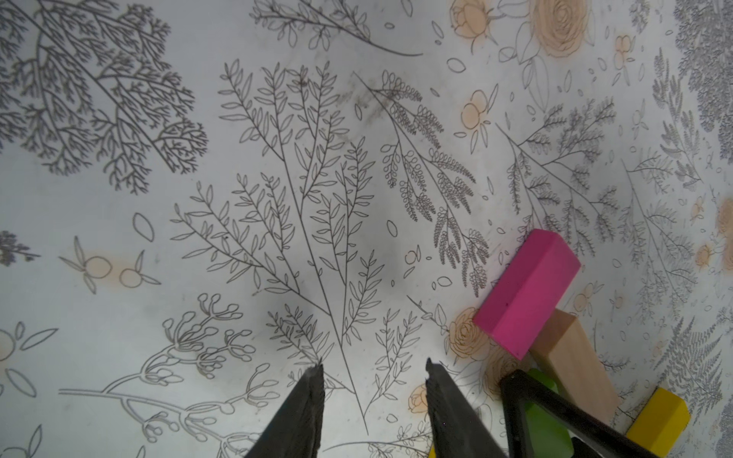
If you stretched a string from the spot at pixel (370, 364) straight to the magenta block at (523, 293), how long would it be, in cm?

approximately 8.3 centimeters

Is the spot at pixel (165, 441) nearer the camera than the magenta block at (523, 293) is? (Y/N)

Y

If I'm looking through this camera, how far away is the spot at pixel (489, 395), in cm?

approximately 15.3 centimeters

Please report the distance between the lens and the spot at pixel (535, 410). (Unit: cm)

approximately 14.2 centimeters

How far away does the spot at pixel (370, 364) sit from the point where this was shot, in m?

approximately 0.122 meters

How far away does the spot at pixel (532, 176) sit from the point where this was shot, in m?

approximately 0.138 meters

